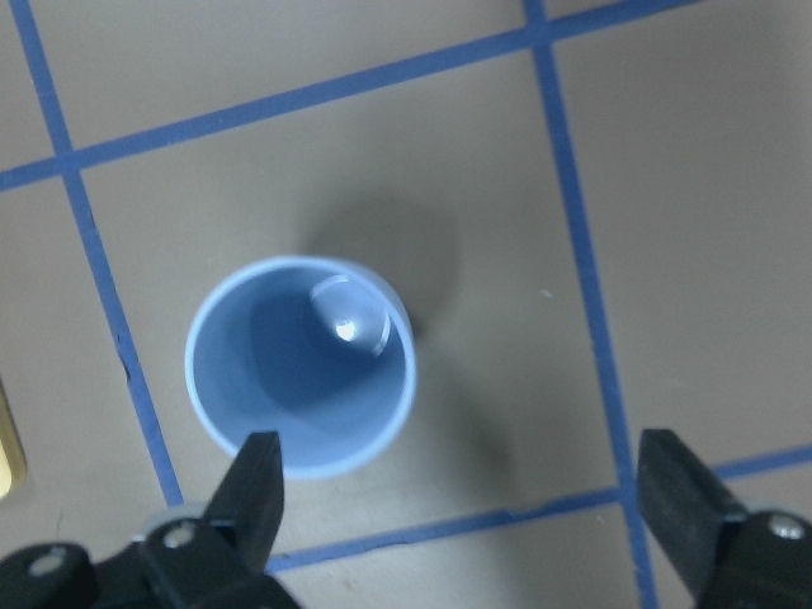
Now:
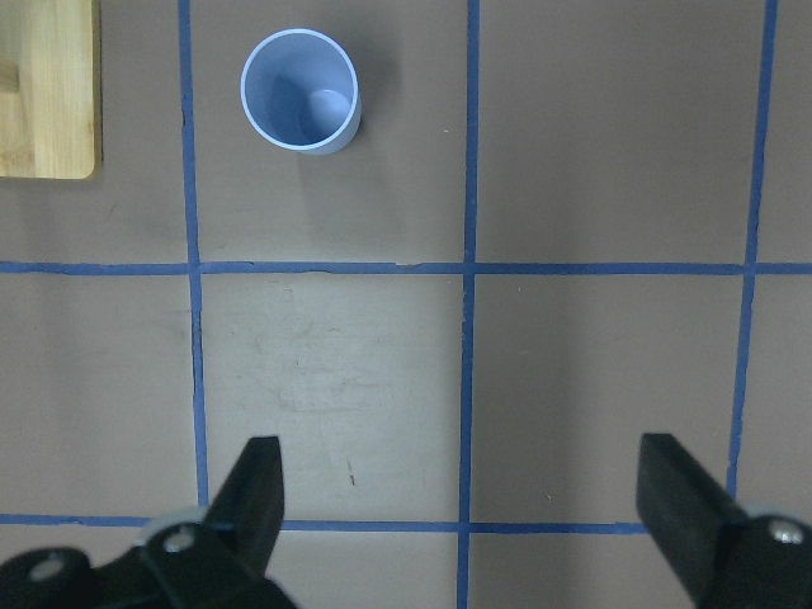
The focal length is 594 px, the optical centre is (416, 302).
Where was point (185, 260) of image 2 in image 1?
hidden
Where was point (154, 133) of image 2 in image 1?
[89, 402]
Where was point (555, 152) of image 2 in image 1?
[728, 286]
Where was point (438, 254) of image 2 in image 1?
[572, 478]
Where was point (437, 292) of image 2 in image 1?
[581, 538]
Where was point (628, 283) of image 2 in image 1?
out of view
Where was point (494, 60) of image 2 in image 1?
[596, 164]
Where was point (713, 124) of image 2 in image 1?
out of view
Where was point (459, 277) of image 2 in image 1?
[616, 507]
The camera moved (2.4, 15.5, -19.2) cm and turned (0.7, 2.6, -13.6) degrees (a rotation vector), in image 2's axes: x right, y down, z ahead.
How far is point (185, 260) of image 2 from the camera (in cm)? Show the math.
Same point in image 1: hidden, so can't triangulate
Depth by eye ~ 51.5 cm
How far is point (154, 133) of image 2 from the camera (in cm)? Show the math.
Same point in image 1: (89, 402)
Lens distortion: small
With the camera's turn undone = (89, 402) rotated by (-0.7, -2.6, 13.6) degrees = (37, 327)
Shift in y = 327 - 133 = 194 px
Pixels from centre = 327 - 302 = 25 px
Depth = (focal length * move down - pixels from centre * move ahead) / shift = (594 * 15.5 - 25 * (-19.2)) / 194 = (9207 - (-480)) / 194 = 9687 / 194 = 49.9 cm
